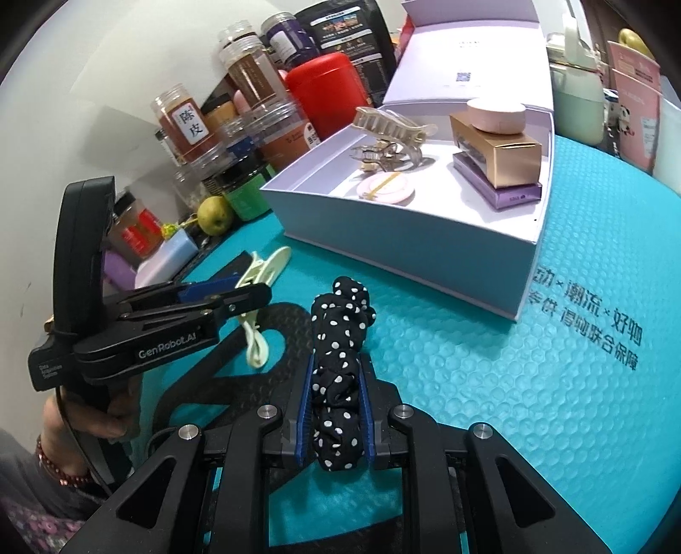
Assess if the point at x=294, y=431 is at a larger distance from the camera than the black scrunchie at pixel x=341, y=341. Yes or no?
No.
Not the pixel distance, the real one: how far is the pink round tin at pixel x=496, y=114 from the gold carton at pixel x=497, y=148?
0.029 metres.
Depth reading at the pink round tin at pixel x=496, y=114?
0.130 metres.
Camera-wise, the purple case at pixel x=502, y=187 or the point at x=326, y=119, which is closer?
The purple case at pixel x=502, y=187.
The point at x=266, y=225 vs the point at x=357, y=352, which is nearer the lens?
The point at x=357, y=352.
